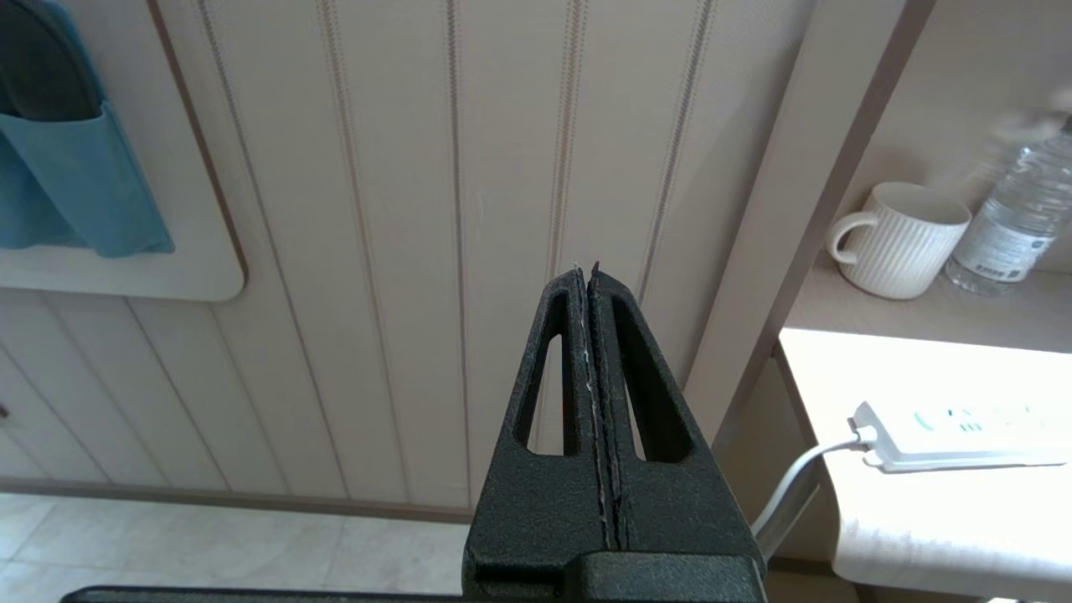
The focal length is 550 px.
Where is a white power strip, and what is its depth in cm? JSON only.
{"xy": [935, 436], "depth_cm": 41.7}
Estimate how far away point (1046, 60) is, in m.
0.506
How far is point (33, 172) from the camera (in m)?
0.562
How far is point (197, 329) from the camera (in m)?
0.735
